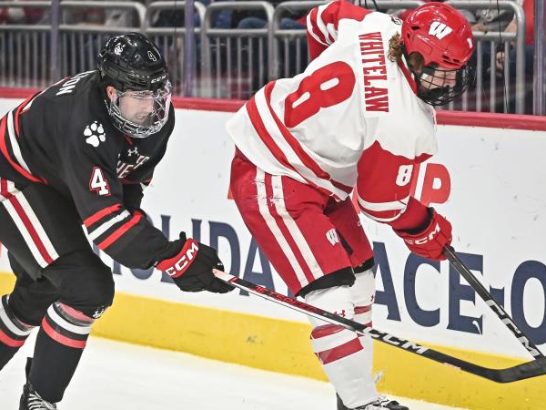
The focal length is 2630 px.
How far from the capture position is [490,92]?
923 centimetres

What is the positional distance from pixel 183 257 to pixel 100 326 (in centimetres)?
419

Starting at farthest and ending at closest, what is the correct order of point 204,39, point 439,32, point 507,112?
point 204,39 > point 507,112 > point 439,32

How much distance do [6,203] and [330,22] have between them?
3.60ft

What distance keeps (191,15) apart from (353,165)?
149 inches

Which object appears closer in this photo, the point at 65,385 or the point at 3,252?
the point at 65,385

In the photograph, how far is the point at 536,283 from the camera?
8.55m

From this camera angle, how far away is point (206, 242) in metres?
10.5

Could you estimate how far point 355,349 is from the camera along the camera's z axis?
7346 mm

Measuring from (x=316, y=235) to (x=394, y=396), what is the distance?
2.05 metres

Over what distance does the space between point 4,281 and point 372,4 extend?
272cm

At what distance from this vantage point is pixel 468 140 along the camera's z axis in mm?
8959

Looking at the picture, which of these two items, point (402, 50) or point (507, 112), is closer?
point (402, 50)

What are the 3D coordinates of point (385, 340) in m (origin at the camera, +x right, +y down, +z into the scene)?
(0.32, 0.38, 7.41)

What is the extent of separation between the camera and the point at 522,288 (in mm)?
8633

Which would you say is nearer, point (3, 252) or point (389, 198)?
point (389, 198)

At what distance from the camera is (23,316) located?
8045 millimetres

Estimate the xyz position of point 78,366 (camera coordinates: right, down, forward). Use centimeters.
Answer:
(-75, 62, 1012)

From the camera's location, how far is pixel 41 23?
12231 millimetres

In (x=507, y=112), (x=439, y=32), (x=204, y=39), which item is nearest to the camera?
(x=439, y=32)

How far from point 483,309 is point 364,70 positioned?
1860 millimetres

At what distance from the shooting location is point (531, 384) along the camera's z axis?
858 cm

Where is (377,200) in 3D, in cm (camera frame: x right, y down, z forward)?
(28, -1, 713)
